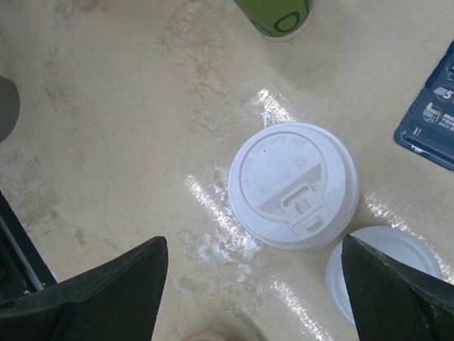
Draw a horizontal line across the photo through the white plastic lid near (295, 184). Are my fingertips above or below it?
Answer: below
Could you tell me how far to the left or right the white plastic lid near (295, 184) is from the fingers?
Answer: 26 mm to the right
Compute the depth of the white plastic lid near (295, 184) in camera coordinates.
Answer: 213 mm
